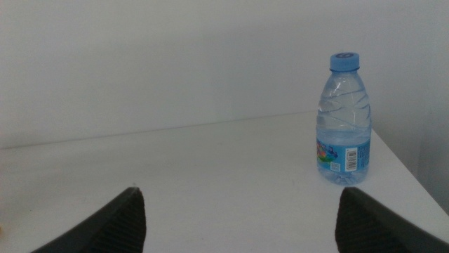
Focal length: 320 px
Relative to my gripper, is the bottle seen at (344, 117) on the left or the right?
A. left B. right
B
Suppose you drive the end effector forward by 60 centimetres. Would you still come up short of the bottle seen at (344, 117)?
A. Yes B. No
B
